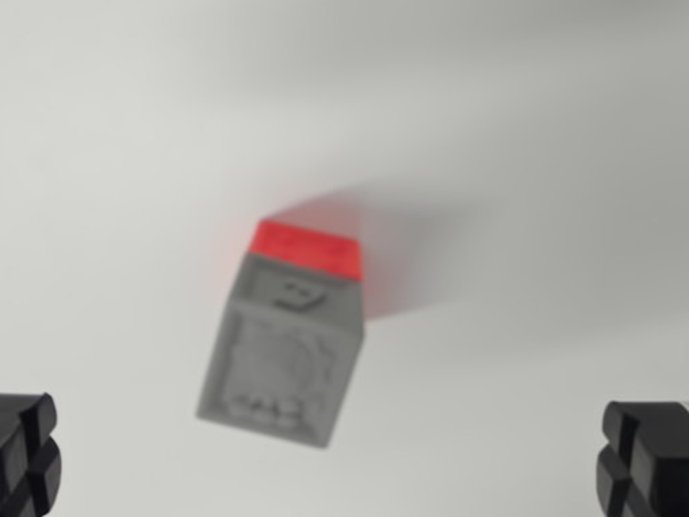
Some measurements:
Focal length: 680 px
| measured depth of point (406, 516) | 16.6 in. |
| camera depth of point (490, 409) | 15.6 in. |
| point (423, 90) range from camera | 13.2 in. |
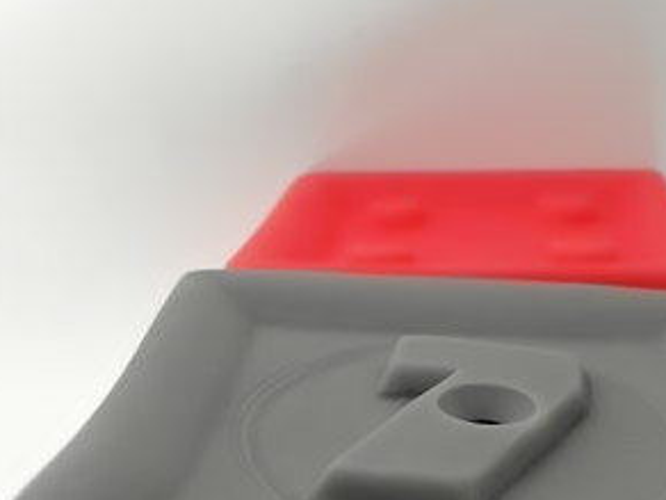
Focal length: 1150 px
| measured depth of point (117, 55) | 6.8 in. |
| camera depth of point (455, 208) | 6.0 in. |
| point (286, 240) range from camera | 5.4 in. |
